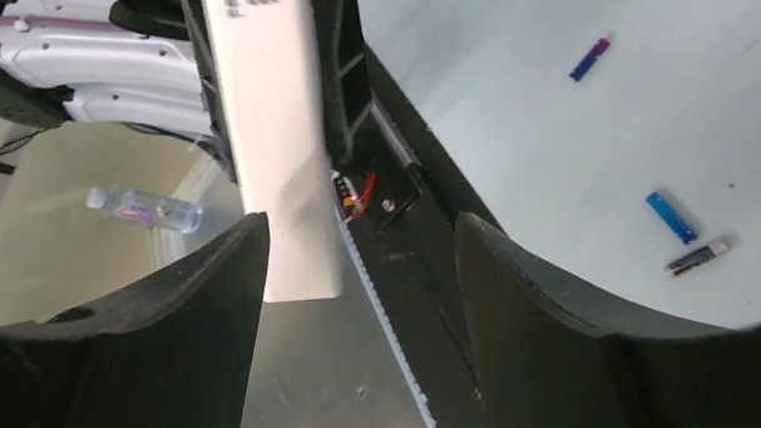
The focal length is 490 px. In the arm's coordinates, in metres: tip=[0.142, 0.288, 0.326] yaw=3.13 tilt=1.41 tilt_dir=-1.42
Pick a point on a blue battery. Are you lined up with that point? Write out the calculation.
Blue battery: pixel (671, 216)
Spot straight below the gripper: (656, 322)
Error right in the image ≈ 0.029 m
Error up in the image ≈ 0.072 m
Image right, in the arm's axes = (cos(yaw), sin(yaw)) = (cos(3.13), sin(3.13)) = (-1.000, 0.012)
Image up, in the arm's axes = (-sin(yaw), cos(yaw)) = (-0.012, -1.000)
Move = error right × image right + error up × image up = 0.029 × (-1.000, 0.012) + 0.072 × (-0.012, -1.000) = (-0.030, -0.072) m
Goal = tip + move = (0.142, 0.288) + (-0.030, -0.072) = (0.112, 0.216) m
Distance to move = √((-0.030)² + (-0.072)²) = 0.078 m
Lined up (within 0.02 m)? 0.078 ≥ 0.02, so no
